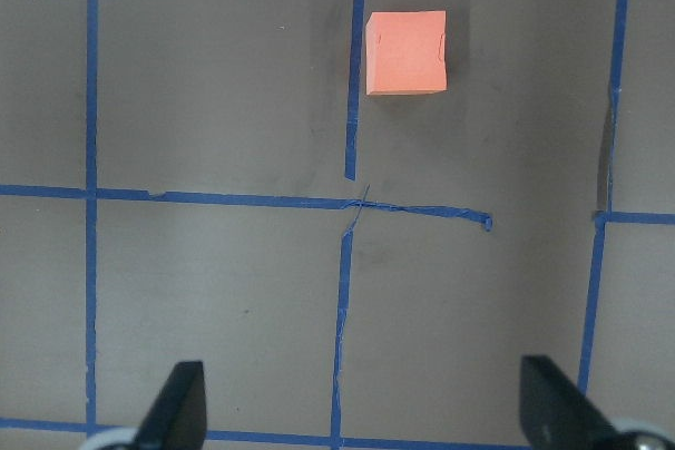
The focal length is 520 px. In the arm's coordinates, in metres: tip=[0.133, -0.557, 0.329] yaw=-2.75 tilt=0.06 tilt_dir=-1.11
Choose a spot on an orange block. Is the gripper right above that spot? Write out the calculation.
Orange block: at (407, 55)
Going straight down, the gripper lands at: (338, 230)
Offset right in the picture ≈ 0.056 m
Offset up in the picture ≈ 0.149 m
Picture right, in the arm's axes = (cos(yaw), sin(yaw)) = (cos(-2.75), sin(-2.75)) = (-0.924, -0.382)
Picture up, in the arm's axes = (-sin(yaw), cos(yaw)) = (0.382, -0.924)
Move = offset right · picture right + offset up · picture up = 0.056 · (-0.924, -0.382) + 0.149 · (0.382, -0.924) = (0.005, -0.159) m
Goal = tip + move = (0.133, -0.557) + (0.005, -0.159) = (0.138, -0.716) m
Distance to move = √(0.005² + (-0.159)²) = 0.159 m
Lined up (within 0.02 m)? 0.159 ≥ 0.02, so no
